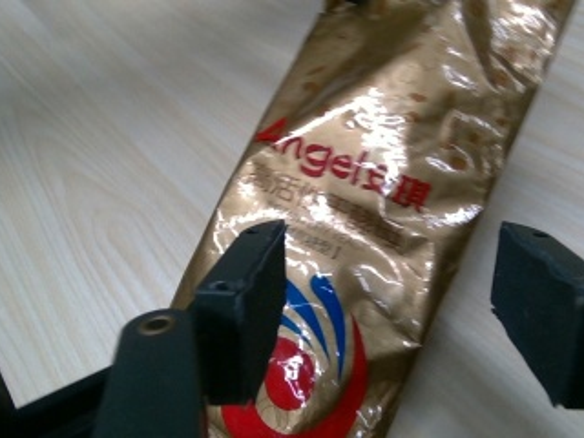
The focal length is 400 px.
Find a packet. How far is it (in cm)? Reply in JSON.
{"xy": [385, 137], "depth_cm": 13.5}
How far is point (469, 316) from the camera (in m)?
0.139
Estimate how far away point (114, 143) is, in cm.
21.8
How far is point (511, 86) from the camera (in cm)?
13.0
